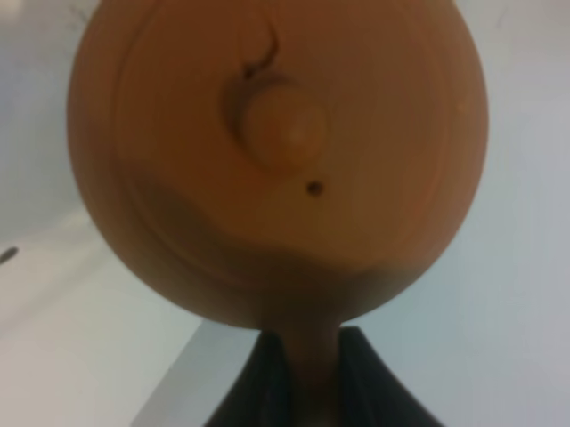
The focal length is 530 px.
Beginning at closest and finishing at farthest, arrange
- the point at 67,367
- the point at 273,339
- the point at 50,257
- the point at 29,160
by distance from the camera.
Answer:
the point at 273,339
the point at 29,160
the point at 50,257
the point at 67,367

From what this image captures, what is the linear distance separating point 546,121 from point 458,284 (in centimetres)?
11.8

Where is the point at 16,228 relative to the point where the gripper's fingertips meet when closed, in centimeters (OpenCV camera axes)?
(-11.2, -2.6, 9.8)

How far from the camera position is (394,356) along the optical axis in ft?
1.27

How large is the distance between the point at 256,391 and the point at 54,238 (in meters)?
0.18

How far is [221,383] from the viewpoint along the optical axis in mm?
455

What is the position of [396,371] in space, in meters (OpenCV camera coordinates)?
(0.082, 0.112, 0.390)

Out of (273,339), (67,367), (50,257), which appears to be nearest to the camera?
(273,339)

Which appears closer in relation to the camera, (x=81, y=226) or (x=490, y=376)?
(x=81, y=226)

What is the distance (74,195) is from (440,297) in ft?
0.82

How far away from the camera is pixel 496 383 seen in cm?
37.6

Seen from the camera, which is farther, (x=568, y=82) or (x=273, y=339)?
(x=568, y=82)

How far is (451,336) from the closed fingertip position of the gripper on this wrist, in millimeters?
287

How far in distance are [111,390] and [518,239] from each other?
0.955ft

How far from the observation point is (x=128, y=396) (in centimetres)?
38.1

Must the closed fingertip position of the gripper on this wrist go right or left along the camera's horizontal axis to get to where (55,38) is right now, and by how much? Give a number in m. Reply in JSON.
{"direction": "left", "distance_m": 0.079}

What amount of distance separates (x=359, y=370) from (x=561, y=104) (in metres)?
0.29

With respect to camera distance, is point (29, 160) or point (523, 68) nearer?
point (29, 160)

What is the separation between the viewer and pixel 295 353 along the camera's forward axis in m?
0.11

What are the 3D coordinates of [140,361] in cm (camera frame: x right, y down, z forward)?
(-9.7, 9.9, 36.8)

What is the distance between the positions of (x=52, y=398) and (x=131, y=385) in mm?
62

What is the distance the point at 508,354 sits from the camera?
1.211 ft

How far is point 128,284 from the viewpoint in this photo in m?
0.32

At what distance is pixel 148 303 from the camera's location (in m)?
0.34

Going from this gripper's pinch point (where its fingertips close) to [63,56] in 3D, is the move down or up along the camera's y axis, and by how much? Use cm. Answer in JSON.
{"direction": "up", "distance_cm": 8.5}

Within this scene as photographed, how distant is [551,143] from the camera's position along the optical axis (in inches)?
13.03

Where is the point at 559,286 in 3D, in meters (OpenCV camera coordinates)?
(0.178, 0.044, 0.348)
